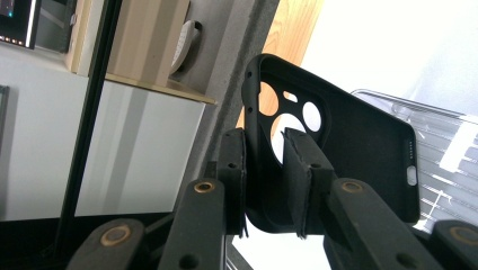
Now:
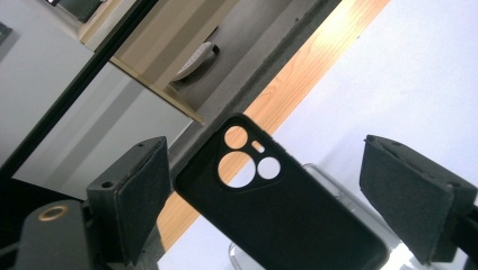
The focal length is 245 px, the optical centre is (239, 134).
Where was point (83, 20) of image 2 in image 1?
[65, 51]
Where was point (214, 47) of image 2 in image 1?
[196, 24]
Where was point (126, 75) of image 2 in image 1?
[127, 86]
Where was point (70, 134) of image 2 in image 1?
[103, 160]
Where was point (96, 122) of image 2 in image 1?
[120, 140]
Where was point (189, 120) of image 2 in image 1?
[202, 105]
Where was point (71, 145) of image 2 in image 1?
[109, 170]
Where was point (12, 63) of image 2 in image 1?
[25, 117]
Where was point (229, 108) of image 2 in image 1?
[234, 77]
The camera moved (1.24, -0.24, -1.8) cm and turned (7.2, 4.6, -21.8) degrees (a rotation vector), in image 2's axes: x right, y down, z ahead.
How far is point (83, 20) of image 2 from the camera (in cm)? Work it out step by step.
Match in image 1: (65, 51)
Lens distortion: small
Without the rotation = (65, 51) rotated by (-7.2, -4.6, 21.8) degrees = (83, 18)
Parallax in y = 18 − 20 = -2 px, too small to triangulate
Estimated depth ≈ 113.7 cm
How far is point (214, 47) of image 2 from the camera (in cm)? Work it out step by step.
Match in image 1: (196, 24)
Lens distortion: small
Without the rotation = (196, 24) rotated by (-7.2, -4.6, 21.8) degrees = (215, 46)
Parallax in x = 215 − 214 = 1 px, too small to triangulate
Estimated depth ≈ 179.1 cm
